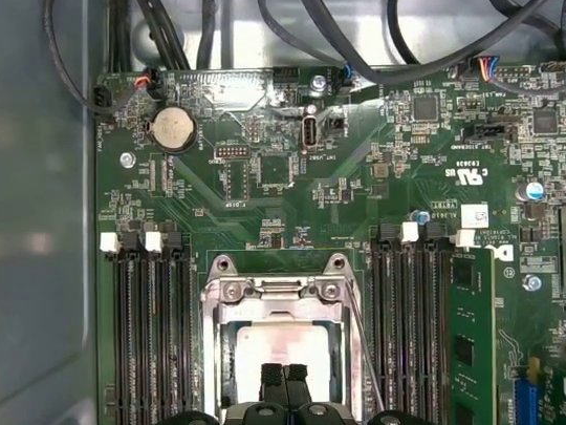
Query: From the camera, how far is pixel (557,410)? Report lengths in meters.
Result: 0.178
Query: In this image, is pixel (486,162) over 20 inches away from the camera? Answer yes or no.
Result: No
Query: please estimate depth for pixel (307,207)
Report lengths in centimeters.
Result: 20.3
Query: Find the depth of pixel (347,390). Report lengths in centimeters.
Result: 19.8
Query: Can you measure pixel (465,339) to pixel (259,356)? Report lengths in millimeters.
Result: 91
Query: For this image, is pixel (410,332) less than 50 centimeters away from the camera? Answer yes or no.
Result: Yes
